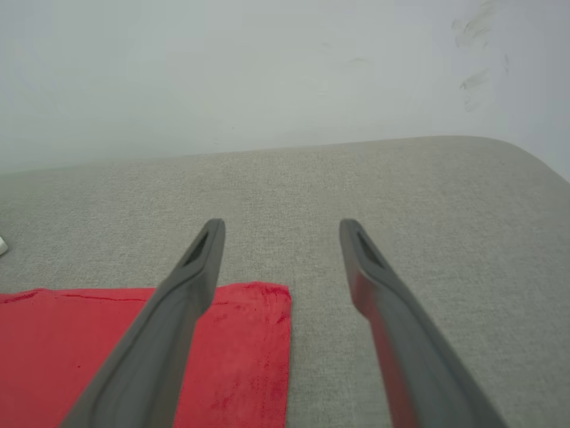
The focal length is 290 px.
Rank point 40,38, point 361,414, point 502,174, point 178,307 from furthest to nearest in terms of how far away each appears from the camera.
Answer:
point 40,38 → point 502,174 → point 361,414 → point 178,307

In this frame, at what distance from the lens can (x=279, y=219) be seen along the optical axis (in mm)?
280

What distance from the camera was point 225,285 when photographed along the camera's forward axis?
226mm

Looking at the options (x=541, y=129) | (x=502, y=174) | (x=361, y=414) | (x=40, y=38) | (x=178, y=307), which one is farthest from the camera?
(x=541, y=129)

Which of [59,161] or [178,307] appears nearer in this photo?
[178,307]

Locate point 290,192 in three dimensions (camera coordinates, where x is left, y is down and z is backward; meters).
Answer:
(-0.006, -0.023, -0.314)

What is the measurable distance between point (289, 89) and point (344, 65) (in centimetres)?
9.9

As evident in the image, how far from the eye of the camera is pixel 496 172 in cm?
32.5

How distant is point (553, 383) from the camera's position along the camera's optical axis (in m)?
0.166

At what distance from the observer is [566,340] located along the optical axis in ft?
0.601

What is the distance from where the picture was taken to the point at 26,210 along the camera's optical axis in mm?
330

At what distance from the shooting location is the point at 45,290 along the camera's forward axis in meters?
0.228

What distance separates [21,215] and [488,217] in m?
0.496

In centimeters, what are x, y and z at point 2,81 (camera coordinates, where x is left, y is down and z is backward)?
(50.5, -23.6, -48.5)

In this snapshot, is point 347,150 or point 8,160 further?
point 8,160

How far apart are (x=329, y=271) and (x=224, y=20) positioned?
1.380 feet

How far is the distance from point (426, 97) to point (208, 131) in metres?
0.402

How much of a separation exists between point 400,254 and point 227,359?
15.4 centimetres

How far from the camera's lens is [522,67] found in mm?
484

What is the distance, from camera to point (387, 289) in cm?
7.9

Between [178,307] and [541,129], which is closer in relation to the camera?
[178,307]

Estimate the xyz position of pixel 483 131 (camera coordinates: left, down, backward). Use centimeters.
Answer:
(-38.2, -16.0, -55.7)

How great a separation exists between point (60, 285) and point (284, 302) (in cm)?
19.1
